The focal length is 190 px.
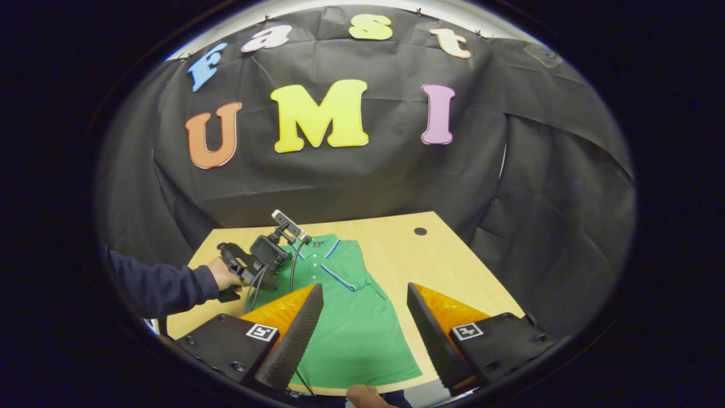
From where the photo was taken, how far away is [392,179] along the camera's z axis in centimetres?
72.9

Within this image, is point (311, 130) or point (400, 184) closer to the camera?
point (311, 130)

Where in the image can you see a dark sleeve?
[159,287]

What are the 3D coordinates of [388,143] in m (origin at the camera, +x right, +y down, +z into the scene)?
(0.094, -0.287, 0.646)

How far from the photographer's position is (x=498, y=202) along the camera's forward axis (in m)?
0.801

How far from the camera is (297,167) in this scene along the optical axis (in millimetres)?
640

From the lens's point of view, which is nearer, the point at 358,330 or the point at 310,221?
the point at 358,330

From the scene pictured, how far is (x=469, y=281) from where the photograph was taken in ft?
1.448

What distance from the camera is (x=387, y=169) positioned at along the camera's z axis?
70.2 centimetres

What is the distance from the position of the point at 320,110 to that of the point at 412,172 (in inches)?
18.04

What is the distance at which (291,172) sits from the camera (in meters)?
0.645

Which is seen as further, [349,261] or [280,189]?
[280,189]

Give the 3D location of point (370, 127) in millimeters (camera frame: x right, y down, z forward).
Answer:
(24, -344, 608)

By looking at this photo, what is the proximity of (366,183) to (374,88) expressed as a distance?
43.8 cm

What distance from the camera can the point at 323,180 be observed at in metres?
0.683

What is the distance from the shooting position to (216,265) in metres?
0.265

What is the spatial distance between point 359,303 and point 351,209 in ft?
1.512

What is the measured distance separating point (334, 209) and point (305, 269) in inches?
12.85
